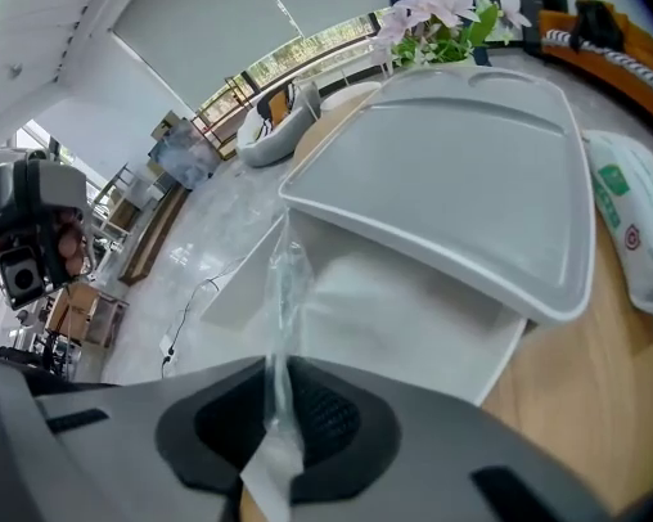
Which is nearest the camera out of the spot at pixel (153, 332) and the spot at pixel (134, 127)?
the spot at pixel (153, 332)

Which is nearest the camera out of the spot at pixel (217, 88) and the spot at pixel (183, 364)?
the spot at pixel (183, 364)

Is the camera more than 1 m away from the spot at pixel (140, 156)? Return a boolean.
true

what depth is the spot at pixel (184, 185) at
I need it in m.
2.36 m

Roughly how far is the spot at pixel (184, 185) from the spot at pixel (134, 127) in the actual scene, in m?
1.39 m

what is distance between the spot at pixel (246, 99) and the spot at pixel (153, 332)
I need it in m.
3.09 m

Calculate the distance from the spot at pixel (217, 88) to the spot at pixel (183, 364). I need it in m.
3.19 m

